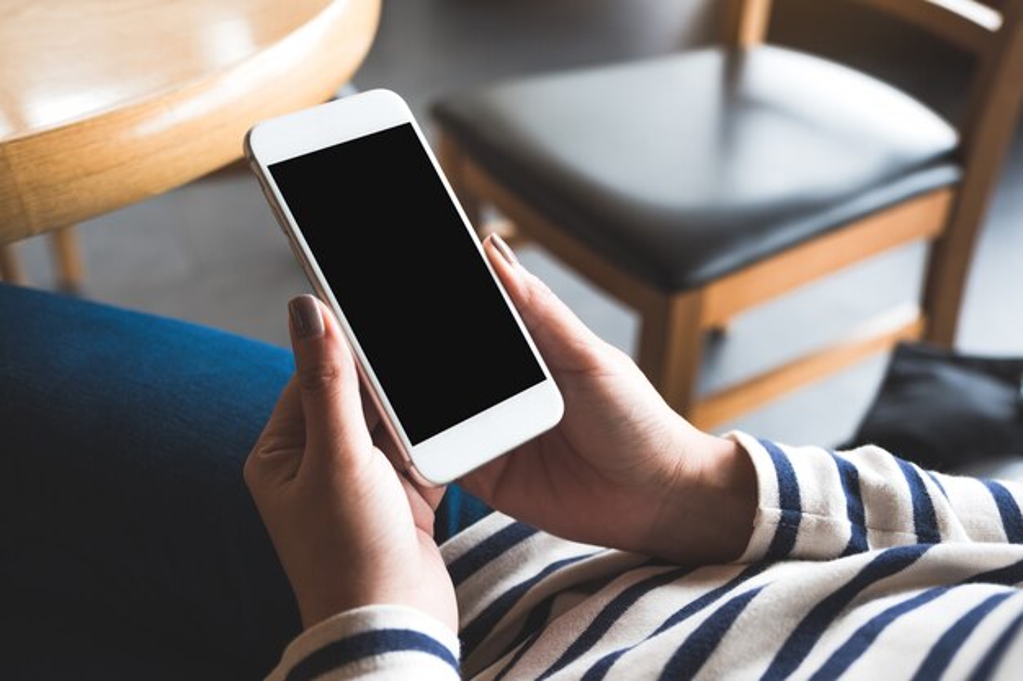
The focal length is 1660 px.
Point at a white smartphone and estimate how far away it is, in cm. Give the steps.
Pixel: (406, 283)
Opposite edges: (308, 110), (500, 453)
Size in pixels = √((500 - 308)² + (453 - 110)²) = 393 px
True size ≈ 13.0 cm
Distance from the camera = focal length · true size / size in pixels = 1660 · 13.0 / 393 = 54.9 cm
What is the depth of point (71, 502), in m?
0.59
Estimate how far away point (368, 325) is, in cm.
53.8
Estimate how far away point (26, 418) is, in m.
0.59
